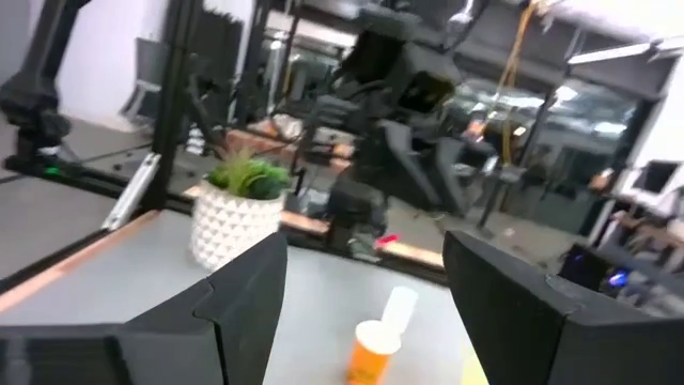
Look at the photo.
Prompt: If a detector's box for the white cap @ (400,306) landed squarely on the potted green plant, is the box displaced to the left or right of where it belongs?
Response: Left.

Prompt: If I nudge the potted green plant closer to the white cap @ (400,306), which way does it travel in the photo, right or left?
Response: Right.

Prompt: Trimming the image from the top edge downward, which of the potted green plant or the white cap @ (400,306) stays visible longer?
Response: The white cap.

